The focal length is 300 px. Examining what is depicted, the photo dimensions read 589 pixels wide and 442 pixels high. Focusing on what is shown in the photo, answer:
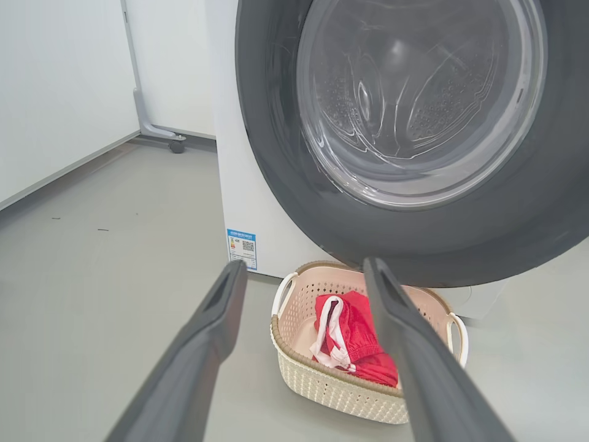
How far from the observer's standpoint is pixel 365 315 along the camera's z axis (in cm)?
47.2

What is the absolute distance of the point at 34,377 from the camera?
465 mm

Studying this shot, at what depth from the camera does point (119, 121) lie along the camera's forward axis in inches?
40.77

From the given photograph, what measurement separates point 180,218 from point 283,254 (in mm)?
350

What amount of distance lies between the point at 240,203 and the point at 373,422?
42.8 cm

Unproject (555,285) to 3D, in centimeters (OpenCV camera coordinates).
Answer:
(66.9, 16.6, 74.5)

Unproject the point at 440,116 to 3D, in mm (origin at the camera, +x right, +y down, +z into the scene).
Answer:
(219, -156, 441)

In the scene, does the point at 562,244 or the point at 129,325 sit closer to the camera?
the point at 562,244

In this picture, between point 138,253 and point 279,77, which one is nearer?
point 279,77

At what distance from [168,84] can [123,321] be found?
2.669 feet

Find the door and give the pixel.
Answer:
[582,154]

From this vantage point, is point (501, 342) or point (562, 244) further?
point (501, 342)

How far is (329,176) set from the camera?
50.2 centimetres

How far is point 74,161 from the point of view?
0.92 m

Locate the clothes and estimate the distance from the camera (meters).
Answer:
(361,334), 0.463 meters

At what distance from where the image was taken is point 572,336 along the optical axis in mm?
620

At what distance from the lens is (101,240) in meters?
0.73

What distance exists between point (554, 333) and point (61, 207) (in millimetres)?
1235

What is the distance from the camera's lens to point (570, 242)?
26.8cm

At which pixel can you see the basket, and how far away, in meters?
(331, 383), 0.384 meters
